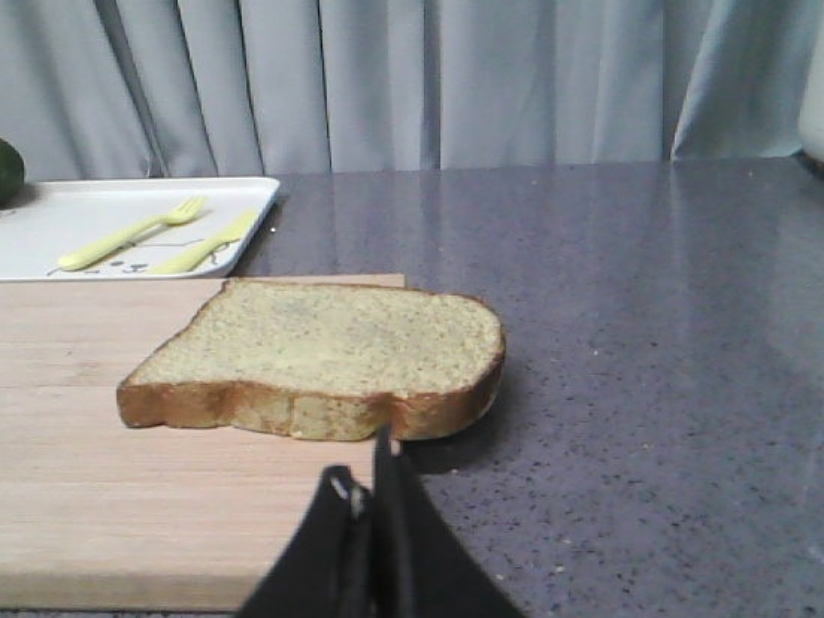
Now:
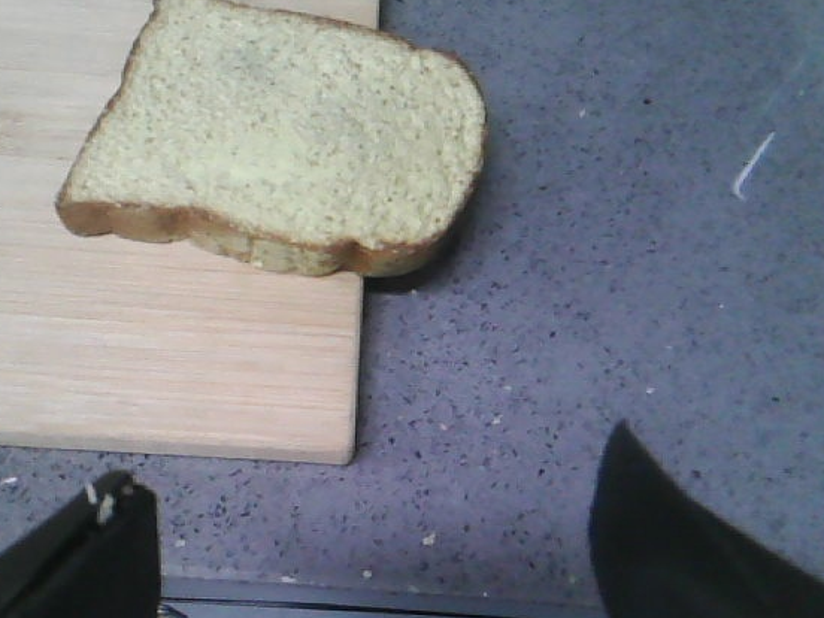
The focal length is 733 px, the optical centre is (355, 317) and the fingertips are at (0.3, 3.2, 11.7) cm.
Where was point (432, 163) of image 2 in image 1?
[456, 349]
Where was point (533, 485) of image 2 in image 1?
out of view
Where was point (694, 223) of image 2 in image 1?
[729, 413]
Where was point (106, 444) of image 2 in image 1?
[124, 587]
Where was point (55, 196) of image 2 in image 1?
[118, 384]
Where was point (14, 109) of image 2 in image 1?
[94, 361]
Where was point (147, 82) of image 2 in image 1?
[210, 322]
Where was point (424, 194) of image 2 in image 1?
[451, 366]
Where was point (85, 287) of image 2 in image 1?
[131, 460]
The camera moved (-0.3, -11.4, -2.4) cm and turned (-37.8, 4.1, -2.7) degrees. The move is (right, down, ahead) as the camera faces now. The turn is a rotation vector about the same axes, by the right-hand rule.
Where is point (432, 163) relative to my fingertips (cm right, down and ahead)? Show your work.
In image 1: (456, 349)
Lens distortion: small
With the camera's turn undone = (456, 349) rotated by (37.8, -4.1, 2.7) degrees = (429, -195)
Shift in y = -195 - 163 = -358 px
Pixels from centre = -195 - 317 = -512 px
Depth = (focal length * move down - pixels from centre * move ahead) / shift = (733 * (-11.4) - (-512) * (-2.4)) / (-358) = (-8356.2 - 1228.8) / (-358) = -9585 / (-358) = 26.8 cm
Right of the camera = (x - centre x) * depth / focal length = (432 - 355) * 26.8 / 733 = 2.8 cm
Down from the camera = (y - centre y) * depth / focal length = (163 - 317) * 26.8 / 733 = -5.6 cm
From the fingertips = (right, down, depth) - fingertips = (2.8, -5.6, 26.8) - (0.3, 3.2, 11.7) = (2.5, -8.8, 15.1) cm
Would closing now pinch that exact spot? no
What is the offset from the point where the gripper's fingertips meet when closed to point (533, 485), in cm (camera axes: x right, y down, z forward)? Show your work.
In image 1: out of view, so can't triangulate
Depth by eye ≈ 24.8 cm
Right of the camera = (x - centre x) * depth / focal length = (533 - 355) * 24.8 / 733 = 6.0 cm
Down from the camera = (y - centre y) * depth / focal length = (485 - 317) * 24.8 / 733 = 5.7 cm
From the fingertips = (right, down, depth) - fingertips = (6.0, 5.7, 24.8) - (0.3, 3.2, 11.7) = (5.7, 2.5, 13.1) cm
Would closing now pinch that exact spot? no
